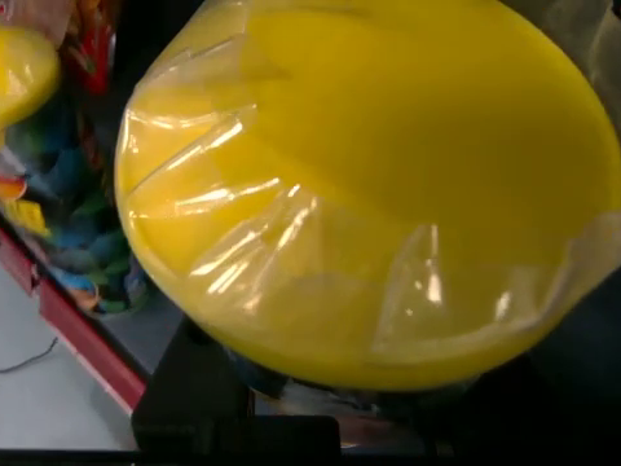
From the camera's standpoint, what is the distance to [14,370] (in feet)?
3.737

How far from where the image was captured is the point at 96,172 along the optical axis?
0.761ft

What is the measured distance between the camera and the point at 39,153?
0.190 metres

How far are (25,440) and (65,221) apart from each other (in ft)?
3.791

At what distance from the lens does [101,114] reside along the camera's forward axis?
462 mm

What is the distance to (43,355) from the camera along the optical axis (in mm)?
1159

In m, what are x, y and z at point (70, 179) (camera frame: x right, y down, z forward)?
(-0.122, -0.027, 0.213)

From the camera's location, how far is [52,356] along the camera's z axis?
1.159 meters

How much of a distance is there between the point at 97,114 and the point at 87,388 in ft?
3.067

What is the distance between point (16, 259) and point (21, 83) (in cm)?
25.6

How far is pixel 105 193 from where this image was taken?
24.5 cm

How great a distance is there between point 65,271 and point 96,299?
0.121 feet

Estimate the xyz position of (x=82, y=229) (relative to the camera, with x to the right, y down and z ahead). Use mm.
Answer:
(-131, -2, 240)

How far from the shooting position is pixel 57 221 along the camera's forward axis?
228 mm

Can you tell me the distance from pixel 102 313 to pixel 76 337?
3.5 centimetres

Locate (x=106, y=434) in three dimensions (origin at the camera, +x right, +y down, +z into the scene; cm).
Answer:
(-51.9, 51.3, 106.6)

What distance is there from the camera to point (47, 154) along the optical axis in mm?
194
